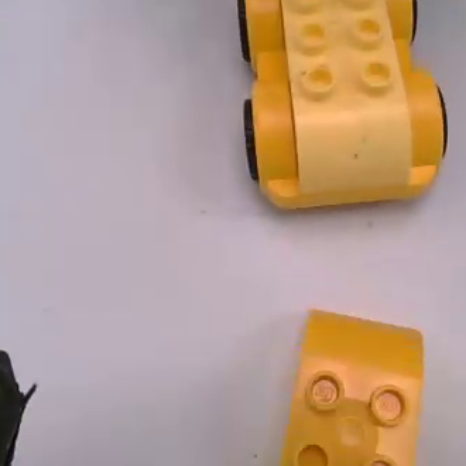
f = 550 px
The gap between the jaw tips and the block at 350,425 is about 5.1 cm.
